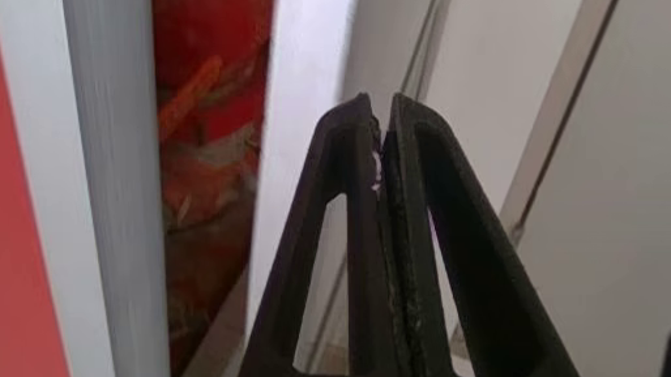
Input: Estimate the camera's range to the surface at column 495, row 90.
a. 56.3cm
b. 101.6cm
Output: b. 101.6cm
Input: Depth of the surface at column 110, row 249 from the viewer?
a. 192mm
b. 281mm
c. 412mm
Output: b. 281mm
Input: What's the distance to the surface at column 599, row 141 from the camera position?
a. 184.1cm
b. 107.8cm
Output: b. 107.8cm
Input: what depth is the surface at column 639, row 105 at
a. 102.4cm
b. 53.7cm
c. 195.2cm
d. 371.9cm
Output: a. 102.4cm
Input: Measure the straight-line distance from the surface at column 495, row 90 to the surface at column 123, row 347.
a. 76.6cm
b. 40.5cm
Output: a. 76.6cm
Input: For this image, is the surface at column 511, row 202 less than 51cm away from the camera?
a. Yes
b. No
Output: b. No
